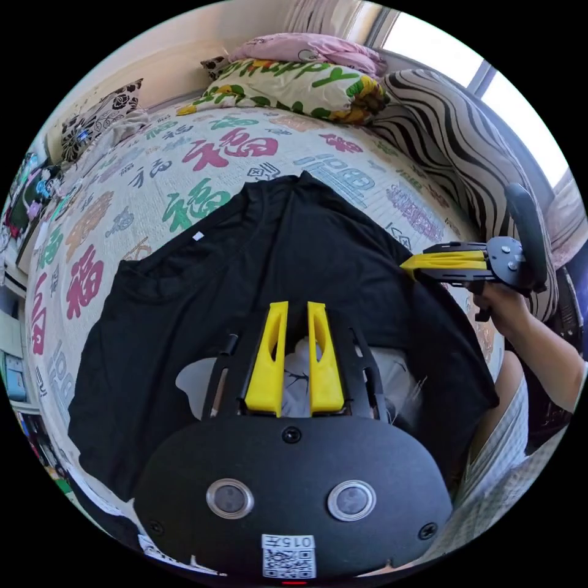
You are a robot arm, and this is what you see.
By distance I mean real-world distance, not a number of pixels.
Between the spot at 253,152 and the spot at 302,385, what's the distance? Tell me briefly. Just about 47.7 cm.
Say the depth of the spot at 253,152. Tell me briefly. Its depth is about 31.0 cm.
Out of the spot at 302,385 and the spot at 385,239, which is closer in? Tell me briefly. The spot at 302,385 is in front.
Is the spot at 224,236 or is the spot at 319,155 the farther one from the camera? Tell me briefly. I think the spot at 319,155.
How far is the spot at 385,239 to the spot at 319,155? Tell me briefly. Close to 29.5 cm.
What's the as-the-crow-flies distance from the spot at 404,339 to the spot at 224,236? Tell me briefly. Estimated: 29.6 cm.
Quick one: depth of the spot at 404,339? Tell me briefly. It's 21.8 cm away.
What depth does the camera see the spot at 356,275 at? Tell me briefly. 23.0 cm, roughly.
